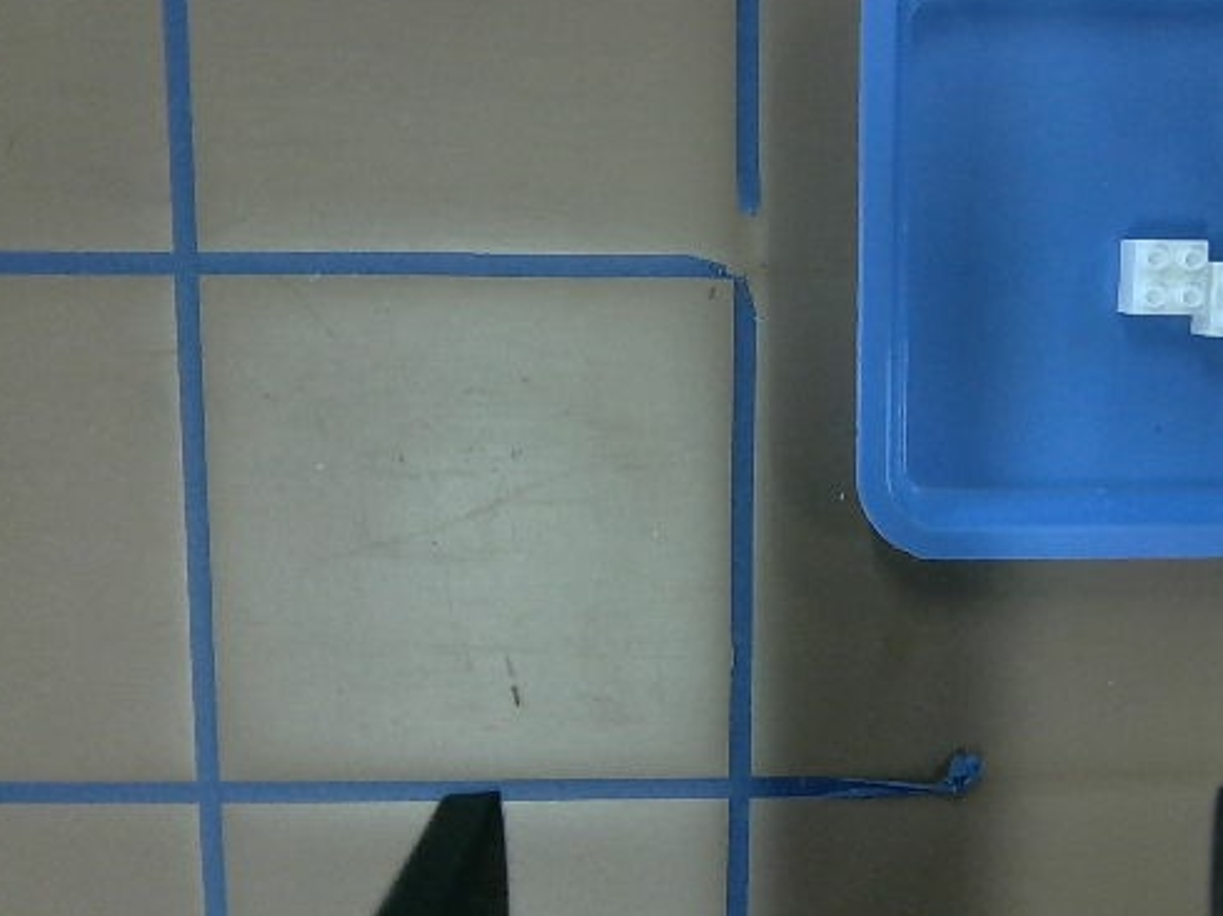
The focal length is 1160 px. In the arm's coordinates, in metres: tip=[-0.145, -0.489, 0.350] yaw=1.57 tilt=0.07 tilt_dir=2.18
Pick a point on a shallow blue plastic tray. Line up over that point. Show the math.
Shallow blue plastic tray: pixel (1081, 83)
Spot straight below the gripper: (767, 455)
Gap right in the image ~ 0.140 m
Gap up in the image ~ 0.160 m
Image right, in the arm's axes = (cos(yaw), sin(yaw)) = (cos(1.57), sin(1.57)) = (0.001, 1.000)
Image up, in the arm's axes = (-sin(yaw), cos(yaw)) = (-1.000, 0.001)
Move = gap right * image right + gap up * image up = 0.140 * (0.001, 1.000) + 0.160 * (-1.000, 0.001) = (-0.160, 0.140) m
Goal = tip + move = (-0.145, -0.489) + (-0.160, 0.140) = (-0.305, -0.349) m
Distance to move = sqrt((-0.160)**2 + 0.140**2) = 0.213 m
Lined up already (within 0.02 m)? 0.213 >= 0.02, so no
